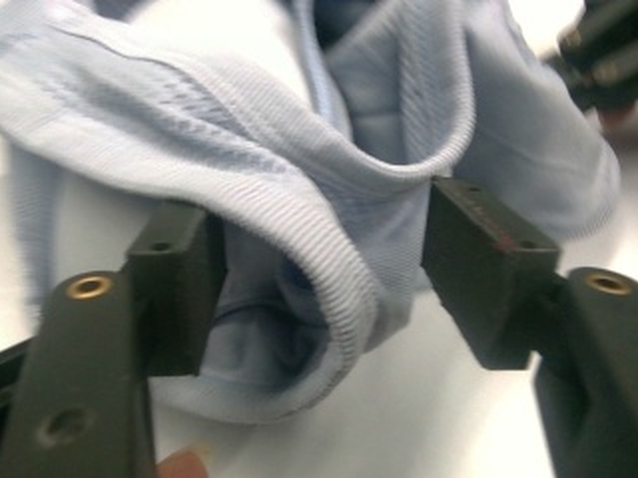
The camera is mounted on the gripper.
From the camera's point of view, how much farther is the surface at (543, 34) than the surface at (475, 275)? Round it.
8 inches.

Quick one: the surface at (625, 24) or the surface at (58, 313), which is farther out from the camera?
The surface at (625, 24).

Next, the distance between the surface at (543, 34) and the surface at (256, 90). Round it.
11 inches.

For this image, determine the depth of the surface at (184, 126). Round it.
4 inches.

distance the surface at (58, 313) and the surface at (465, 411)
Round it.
5 inches.

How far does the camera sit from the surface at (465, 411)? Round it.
5 inches.

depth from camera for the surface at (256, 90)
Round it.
4 inches.

